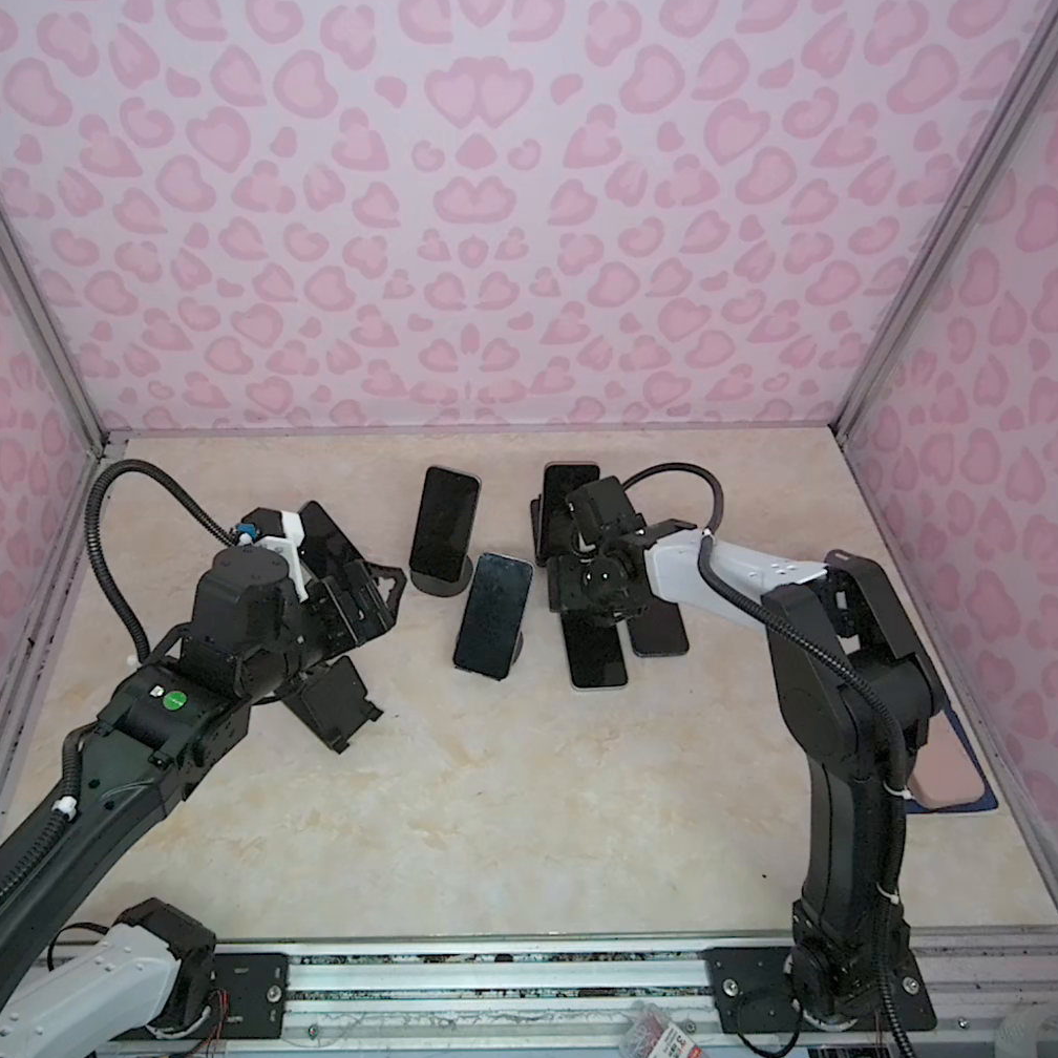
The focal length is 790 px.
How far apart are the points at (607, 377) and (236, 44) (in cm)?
66.5
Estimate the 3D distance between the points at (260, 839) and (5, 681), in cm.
42.0
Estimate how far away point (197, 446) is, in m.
1.22
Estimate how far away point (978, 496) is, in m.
1.00
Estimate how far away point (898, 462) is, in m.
1.15
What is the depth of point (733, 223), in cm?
101.1
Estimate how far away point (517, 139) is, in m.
0.93
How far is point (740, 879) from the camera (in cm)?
82.5
